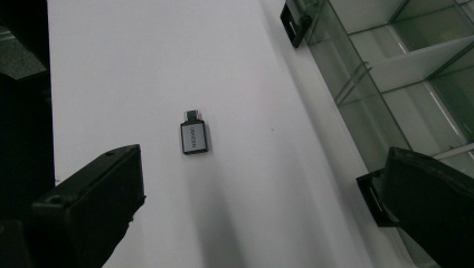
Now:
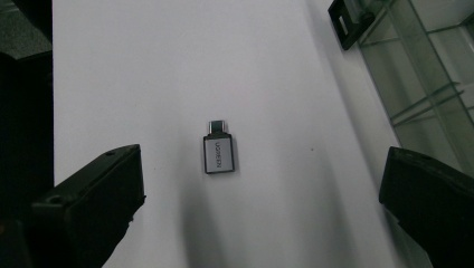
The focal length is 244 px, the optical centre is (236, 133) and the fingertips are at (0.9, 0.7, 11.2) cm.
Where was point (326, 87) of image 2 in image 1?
[282, 78]
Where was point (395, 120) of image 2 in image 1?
[337, 99]
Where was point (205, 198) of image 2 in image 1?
[183, 175]
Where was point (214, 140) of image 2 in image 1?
[190, 126]
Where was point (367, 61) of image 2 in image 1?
[314, 56]
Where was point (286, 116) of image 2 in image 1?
[250, 104]
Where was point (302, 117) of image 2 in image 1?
[263, 104]
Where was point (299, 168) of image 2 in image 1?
[262, 145]
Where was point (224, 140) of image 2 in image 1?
[197, 125]
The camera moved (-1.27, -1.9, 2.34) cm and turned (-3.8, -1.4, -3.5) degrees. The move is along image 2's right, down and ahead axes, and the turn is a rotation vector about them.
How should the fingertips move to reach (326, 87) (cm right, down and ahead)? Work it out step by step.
Same point in image 1: (282, 78)
Lens distortion: small
With the camera's turn undone = (282, 78) rotated by (3.8, 1.4, 3.5) degrees = (293, 64)
Parallax in x = 293 - 326 = -33 px
Pixels from centre = 293 - 236 = 57 px
Depth = (focal length × move right - pixels from centre × move ahead) / parallax = (244 × (-1.27) - 57 × 2.34) / (-33) = (-309.88 - 133.38) / (-33) = -443.26 / (-33) = 13.4 cm
Right of the camera = (x - centre x) × depth / focal length = (326 - 236) × 13.4 / 244 = 4.9 cm
Down from the camera = (y - centre y) × depth / focal length = (87 - 133) × 13.4 / 244 = -2.5 cm
Offset = (right, down, depth) - fingertips = (4.9, -2.5, 13.4) - (0.9, 0.7, 11.2) = (4.0, -3.2, 2.2) cm
Would closing now pinch that exact spot? no
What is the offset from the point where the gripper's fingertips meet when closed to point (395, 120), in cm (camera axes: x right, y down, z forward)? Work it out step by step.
Same point in image 1: (337, 99)
Lens distortion: small
With the camera's turn undone = (337, 99) rotated by (3.8, 1.4, 3.5) degrees = (348, 88)
Parallax in x = 348 - 395 = -47 px
Pixels from centre = 348 - 236 = 112 px
Depth = (focal length × move right - pixels from centre × move ahead) / parallax = (244 × (-1.27) - 112 × 2.34) / (-47) = (-309.88 - 262.08) / (-47) = -571.96 / (-47) = 12.2 cm
Right of the camera = (x - centre x) × depth / focal length = (395 - 236) × 12.2 / 244 = 8.0 cm
Down from the camera = (y - centre y) × depth / focal length = (120 - 133) × 12.2 / 244 = -0.7 cm
Offset = (right, down, depth) - fingertips = (8.0, -0.7, 12.2) - (0.9, 0.7, 11.2) = (7.1, -1.4, 1.0) cm
Would closing now pinch that exact spot? no
